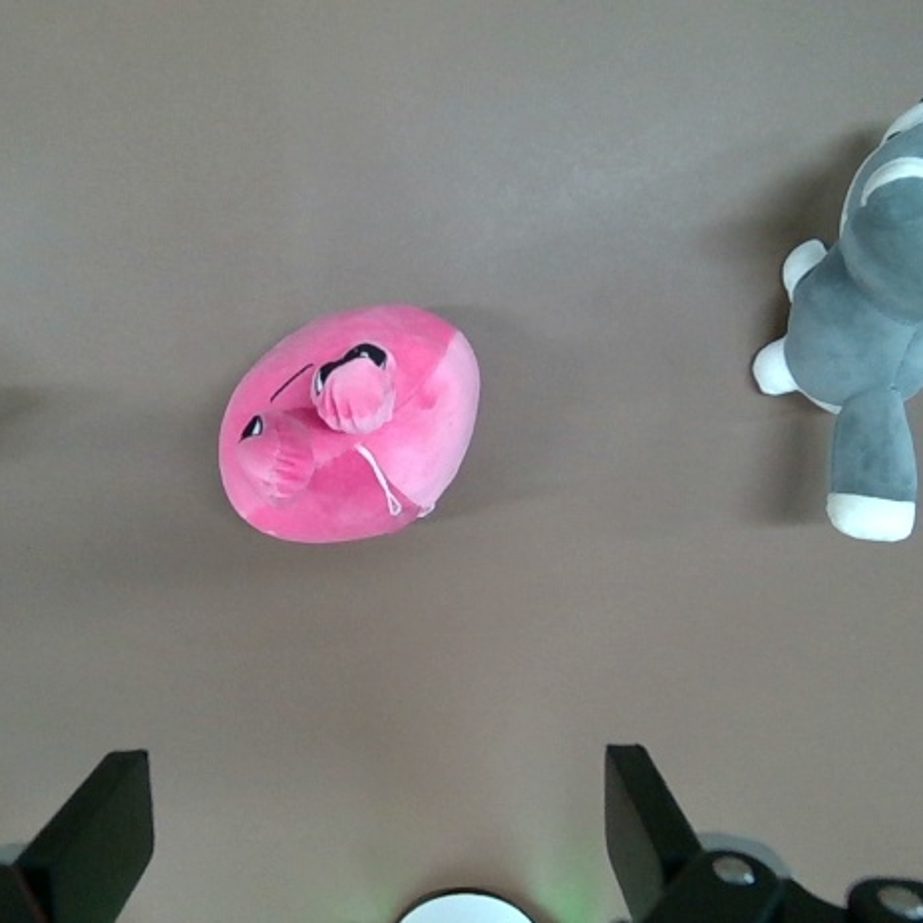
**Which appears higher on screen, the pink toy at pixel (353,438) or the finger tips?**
The pink toy at pixel (353,438).

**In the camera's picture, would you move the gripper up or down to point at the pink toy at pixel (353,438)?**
Up.

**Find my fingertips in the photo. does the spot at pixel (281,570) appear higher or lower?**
Higher.

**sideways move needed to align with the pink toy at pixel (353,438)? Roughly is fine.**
Left 31 mm.

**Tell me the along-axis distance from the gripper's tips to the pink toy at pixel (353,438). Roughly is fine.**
289 mm.

